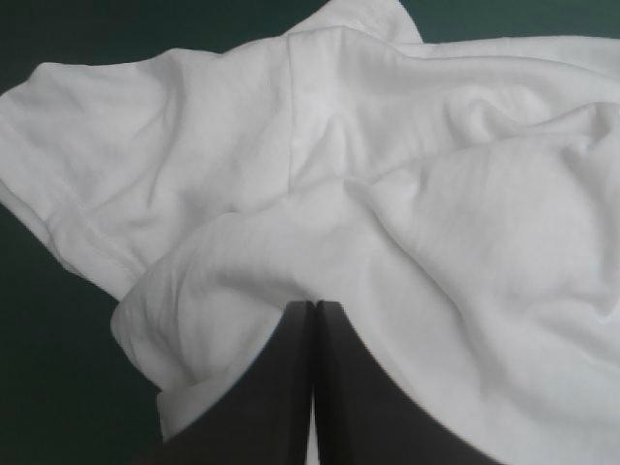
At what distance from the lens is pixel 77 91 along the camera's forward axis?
0.717 ft

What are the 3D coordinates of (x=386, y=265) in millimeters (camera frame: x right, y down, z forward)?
(30, 22, 186)

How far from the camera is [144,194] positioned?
0.670 feet

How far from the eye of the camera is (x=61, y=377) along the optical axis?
0.211m

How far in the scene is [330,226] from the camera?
0.190 meters

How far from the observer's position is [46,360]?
0.212 meters

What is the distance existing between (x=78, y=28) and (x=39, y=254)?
0.350 ft

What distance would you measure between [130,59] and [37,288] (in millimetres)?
112

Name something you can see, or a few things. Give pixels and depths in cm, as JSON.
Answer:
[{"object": "T-shirt", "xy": [292, 145], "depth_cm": 19.5}]

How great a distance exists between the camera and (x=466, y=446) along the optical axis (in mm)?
64

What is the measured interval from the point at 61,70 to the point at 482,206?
0.193 meters

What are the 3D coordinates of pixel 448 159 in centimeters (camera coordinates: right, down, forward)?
(5.3, -1.9, 18.4)

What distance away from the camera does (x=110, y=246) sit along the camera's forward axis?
20.4 centimetres

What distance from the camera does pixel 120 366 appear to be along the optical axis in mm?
208

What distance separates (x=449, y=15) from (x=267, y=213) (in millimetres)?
118
